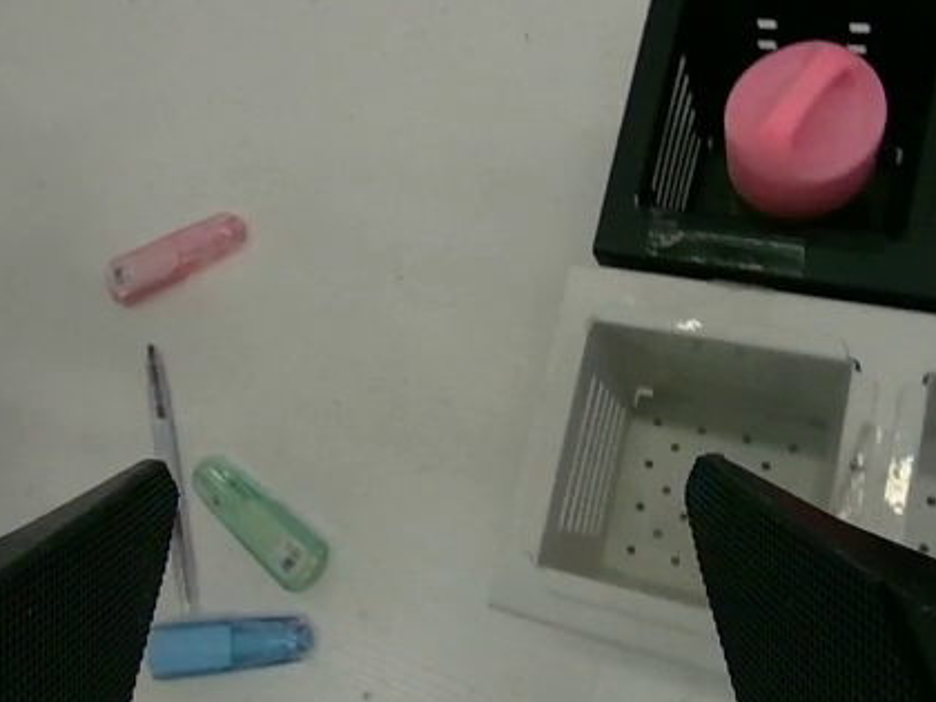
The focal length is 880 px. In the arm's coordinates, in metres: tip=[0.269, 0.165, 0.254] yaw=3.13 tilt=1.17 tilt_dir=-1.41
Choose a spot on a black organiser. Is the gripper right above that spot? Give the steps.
Black organiser: at (634, 203)
Spot straight below the gripper: (642, 529)
Error right in the picture ~ 0.020 m
Error up in the picture ~ 0.091 m
Picture right, in the arm's axes = (cos(yaw), sin(yaw)) = (cos(3.13), sin(3.13)) = (-1.000, 0.012)
Picture up, in the arm's axes = (-sin(yaw), cos(yaw)) = (-0.012, -1.000)
Move = error right * picture right + error up * picture up = 0.020 * (-1.000, 0.012) + 0.091 * (-0.012, -1.000) = (-0.021, -0.091) m
Goal = tip + move = (0.269, 0.165) + (-0.021, -0.091) = (0.248, 0.074) m
Length of the move = sqrt((-0.021)**2 + (-0.091)**2) = 0.093 m
Lined up (within 0.02 m)? 0.093 >= 0.02, so no
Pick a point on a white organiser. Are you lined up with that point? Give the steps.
White organiser: at (567, 449)
Spot straight below the gripper: (642, 529)
Error right in the picture ~ -0.005 m
Error up in the picture ~ 0.018 m
Picture right, in the arm's axes = (cos(yaw), sin(yaw)) = (cos(3.13), sin(3.13)) = (-1.000, 0.012)
Picture up, in the arm's axes = (-sin(yaw), cos(yaw)) = (-0.012, -1.000)
Move = error right * picture right + error up * picture up = -0.005 * (-1.000, 0.012) + 0.018 * (-0.012, -1.000) = (0.005, -0.018) m
Goal = tip + move = (0.269, 0.165) + (0.005, -0.018) = (0.274, 0.147) m
Length of the move = sqrt(0.005**2 + (-0.018)**2) = 0.019 m
Lined up (within 0.02 m)? 0.019 < 0.02, so yes
